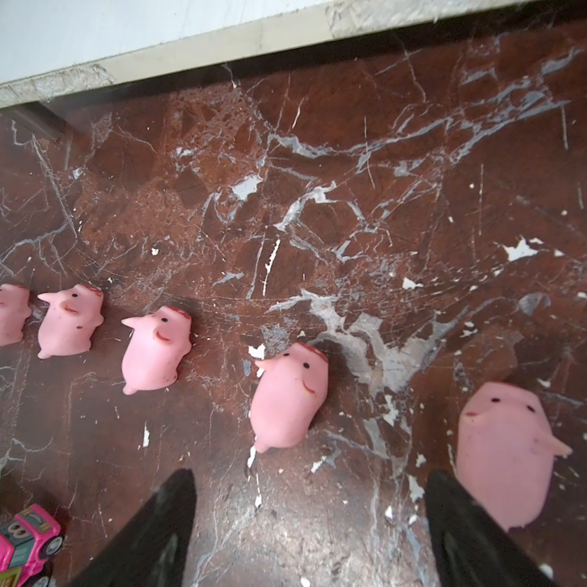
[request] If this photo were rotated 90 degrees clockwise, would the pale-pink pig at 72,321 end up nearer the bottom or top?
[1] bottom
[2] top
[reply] 2
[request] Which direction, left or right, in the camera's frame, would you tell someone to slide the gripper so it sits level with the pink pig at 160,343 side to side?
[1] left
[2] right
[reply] 1
